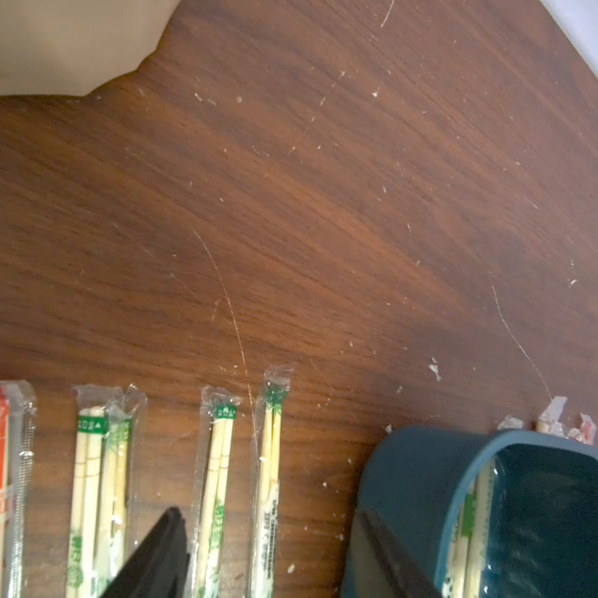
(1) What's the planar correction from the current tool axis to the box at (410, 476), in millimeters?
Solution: Right 68 mm; down 45 mm.
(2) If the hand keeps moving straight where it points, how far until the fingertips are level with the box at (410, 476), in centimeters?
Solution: 5.0 cm.
